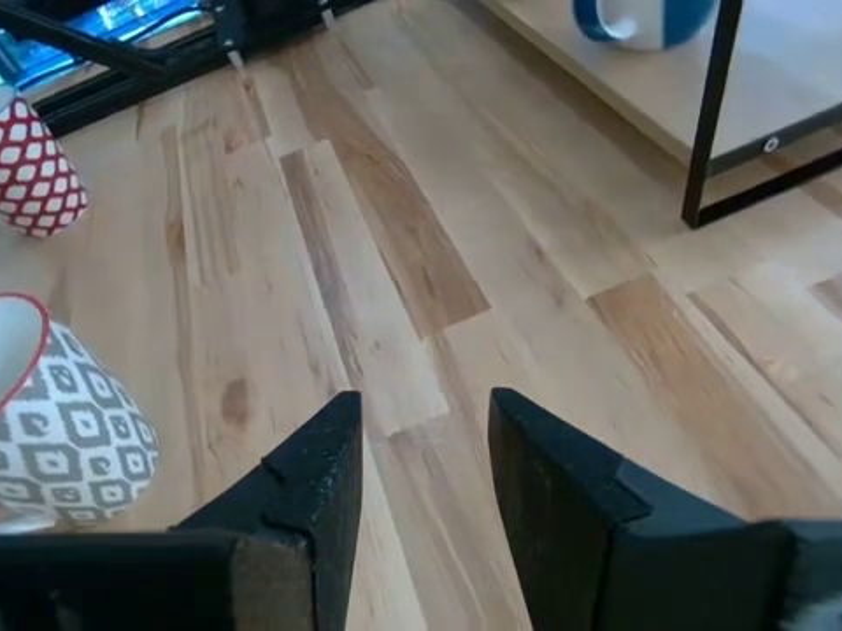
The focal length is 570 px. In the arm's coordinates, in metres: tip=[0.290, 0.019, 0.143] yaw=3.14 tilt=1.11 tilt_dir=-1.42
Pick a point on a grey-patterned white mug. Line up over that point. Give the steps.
Grey-patterned white mug: at (2, 418)
Going straight down, the gripper lands at: (520, 617)
Error right in the image ~ -0.178 m
Error up in the image ~ 0.059 m
Image right, in the arm's axes = (cos(yaw), sin(yaw)) = (cos(3.14), sin(3.14)) = (-1.000, 0.002)
Image up, in the arm's axes = (-sin(yaw), cos(yaw)) = (-0.002, -1.000)
Move = error right * image right + error up * image up = -0.178 * (-1.000, 0.002) + 0.059 * (-0.002, -1.000) = (0.178, -0.059) m
Goal = tip + move = (0.290, 0.019) + (0.178, -0.059) = (0.468, -0.040) m
Length of the move = sqrt(0.178**2 + (-0.059)**2) = 0.188 m
Lined up before moving (within 0.02 m)? 0.188 >= 0.02, so no
